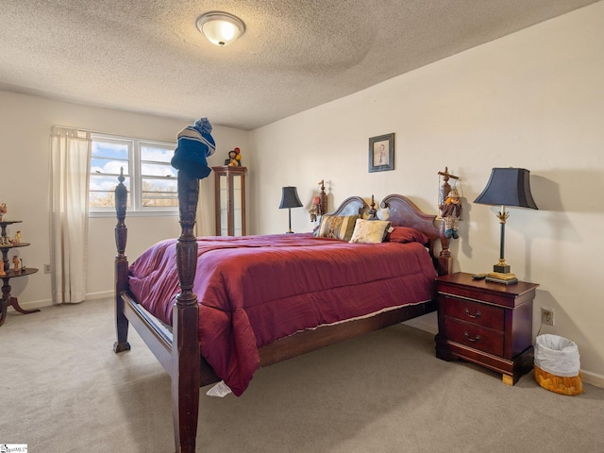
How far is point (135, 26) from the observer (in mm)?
2418

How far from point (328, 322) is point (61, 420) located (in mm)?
1543

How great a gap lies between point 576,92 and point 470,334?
182cm

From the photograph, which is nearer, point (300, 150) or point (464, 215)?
point (464, 215)

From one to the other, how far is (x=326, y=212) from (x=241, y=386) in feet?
9.58

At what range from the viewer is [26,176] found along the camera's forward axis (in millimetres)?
3871

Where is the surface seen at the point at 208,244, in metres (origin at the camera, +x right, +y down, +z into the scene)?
(-0.70, 0.14, 2.48)

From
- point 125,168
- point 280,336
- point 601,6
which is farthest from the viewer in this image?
point 125,168

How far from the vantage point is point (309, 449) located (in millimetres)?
1558

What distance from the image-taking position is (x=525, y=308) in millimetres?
2273

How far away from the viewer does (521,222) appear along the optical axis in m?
2.53

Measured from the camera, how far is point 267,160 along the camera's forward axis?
534cm

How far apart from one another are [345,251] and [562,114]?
71.0 inches

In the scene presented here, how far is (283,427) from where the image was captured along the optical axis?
1.73 meters

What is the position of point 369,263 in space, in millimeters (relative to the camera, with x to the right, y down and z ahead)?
(477, 264, 2342)

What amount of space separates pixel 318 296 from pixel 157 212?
11.8 feet

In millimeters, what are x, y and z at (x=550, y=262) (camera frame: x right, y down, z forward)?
(1804, 264, 2402)

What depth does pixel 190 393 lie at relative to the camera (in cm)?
144

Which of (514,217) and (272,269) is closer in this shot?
(272,269)

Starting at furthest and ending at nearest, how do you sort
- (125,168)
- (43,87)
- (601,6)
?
(125,168)
(43,87)
(601,6)

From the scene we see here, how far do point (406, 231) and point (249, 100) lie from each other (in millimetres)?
2507

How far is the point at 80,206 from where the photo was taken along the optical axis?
415 cm
